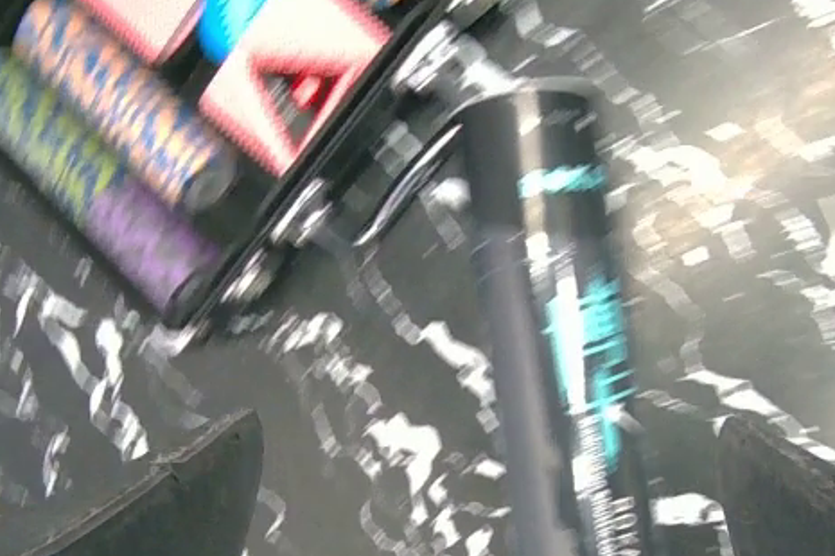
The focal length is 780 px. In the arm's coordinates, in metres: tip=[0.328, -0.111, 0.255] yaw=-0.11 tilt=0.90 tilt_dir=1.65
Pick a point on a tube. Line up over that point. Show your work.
Tube: pixel (579, 368)
Where the gripper would land: (593, 384)
Offset right in the picture ≈ -0.006 m
Offset up in the picture ≈ 0.006 m
Picture right, in the arm's axes = (cos(yaw), sin(yaw)) = (cos(-0.11), sin(-0.11)) = (0.994, -0.110)
Picture up, in the arm's axes = (-sin(yaw), cos(yaw)) = (0.110, 0.994)
Move = offset right × picture right + offset up × picture up = -0.006 × (0.994, -0.110) + 0.006 × (0.110, 0.994) = (-0.005, 0.007) m
Goal = tip + move = (0.328, -0.111) + (-0.005, 0.007) = (0.323, -0.104) m
Length of the move = √((-0.005)² + 0.007²) = 0.009 m
Already lined up (within 0.02 m)? 0.009 < 0.02, so yes
